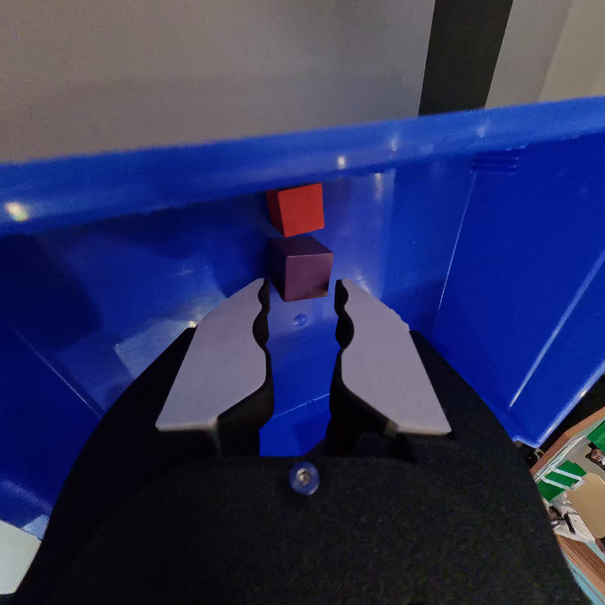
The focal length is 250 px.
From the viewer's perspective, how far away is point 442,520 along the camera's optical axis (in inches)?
1.74

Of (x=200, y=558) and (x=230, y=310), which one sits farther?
(x=230, y=310)

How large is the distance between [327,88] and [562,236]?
0.473 feet

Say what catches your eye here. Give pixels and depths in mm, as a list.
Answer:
- red cube [299,209]: 113 mm
- blue bin [164,183]: 36 mm
- purple cube [304,275]: 126 mm

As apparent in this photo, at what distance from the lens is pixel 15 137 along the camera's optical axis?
0.086m

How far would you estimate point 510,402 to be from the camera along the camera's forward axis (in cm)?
19.5

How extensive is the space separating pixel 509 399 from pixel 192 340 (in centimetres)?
23.3

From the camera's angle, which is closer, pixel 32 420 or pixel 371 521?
pixel 371 521

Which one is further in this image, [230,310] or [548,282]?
[548,282]

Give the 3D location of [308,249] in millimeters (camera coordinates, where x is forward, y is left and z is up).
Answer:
(127, -3, 27)

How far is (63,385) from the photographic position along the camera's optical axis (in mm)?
130

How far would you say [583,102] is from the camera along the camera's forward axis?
47mm

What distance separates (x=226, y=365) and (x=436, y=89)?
6.66 inches

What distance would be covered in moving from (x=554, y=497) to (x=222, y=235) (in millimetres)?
2894

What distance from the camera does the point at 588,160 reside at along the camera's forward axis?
119 millimetres

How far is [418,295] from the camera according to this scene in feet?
0.681

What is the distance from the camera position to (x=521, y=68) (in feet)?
0.472

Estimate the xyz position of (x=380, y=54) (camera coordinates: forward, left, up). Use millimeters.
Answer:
(115, -35, 112)
